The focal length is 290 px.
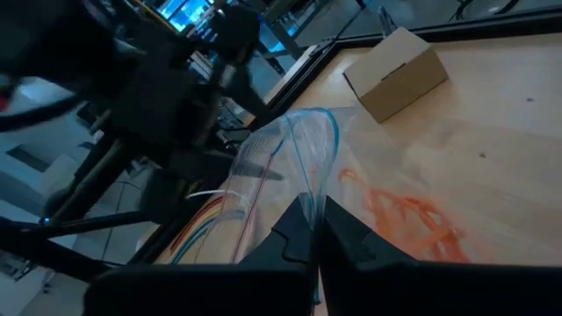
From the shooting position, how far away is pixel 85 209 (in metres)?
0.848

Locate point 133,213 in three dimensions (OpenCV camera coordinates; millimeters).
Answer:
(-309, 113, 586)

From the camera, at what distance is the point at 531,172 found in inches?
8.95

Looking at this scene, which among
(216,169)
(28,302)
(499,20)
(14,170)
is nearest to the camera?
(216,169)

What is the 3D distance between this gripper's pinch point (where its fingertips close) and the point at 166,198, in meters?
0.168

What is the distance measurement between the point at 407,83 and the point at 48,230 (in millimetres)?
672

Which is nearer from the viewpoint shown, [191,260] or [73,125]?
[191,260]

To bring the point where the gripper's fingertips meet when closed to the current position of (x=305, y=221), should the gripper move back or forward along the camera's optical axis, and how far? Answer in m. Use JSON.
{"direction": "back", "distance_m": 0.029}

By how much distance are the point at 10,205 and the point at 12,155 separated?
29.22 inches

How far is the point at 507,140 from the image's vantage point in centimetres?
25.7

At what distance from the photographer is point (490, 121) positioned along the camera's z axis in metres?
0.281

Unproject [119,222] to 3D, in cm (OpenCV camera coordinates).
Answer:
(-33.1, 12.8, 57.3)

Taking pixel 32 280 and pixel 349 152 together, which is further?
pixel 32 280

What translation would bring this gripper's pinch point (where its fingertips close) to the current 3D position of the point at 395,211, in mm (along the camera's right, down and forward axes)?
(105, 35, 182)

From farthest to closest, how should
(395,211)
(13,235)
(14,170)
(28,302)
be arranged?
(14,170) → (28,302) → (13,235) → (395,211)

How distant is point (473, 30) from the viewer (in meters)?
0.365

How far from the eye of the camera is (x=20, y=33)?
15.6 centimetres

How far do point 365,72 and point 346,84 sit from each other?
0.431 ft

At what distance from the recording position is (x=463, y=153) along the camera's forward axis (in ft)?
0.922

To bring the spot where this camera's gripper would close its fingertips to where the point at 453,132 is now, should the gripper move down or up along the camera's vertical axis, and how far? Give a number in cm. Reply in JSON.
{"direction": "up", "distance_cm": 4.7}

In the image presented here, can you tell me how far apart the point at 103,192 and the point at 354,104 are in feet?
2.631

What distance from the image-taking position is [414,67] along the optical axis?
1.145ft

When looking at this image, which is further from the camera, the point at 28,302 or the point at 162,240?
the point at 28,302

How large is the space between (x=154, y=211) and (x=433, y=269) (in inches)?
9.45

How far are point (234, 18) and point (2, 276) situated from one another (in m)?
5.460

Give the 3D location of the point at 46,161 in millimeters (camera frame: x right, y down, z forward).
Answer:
(-3701, 40, 4395)

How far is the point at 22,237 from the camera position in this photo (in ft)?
1.698
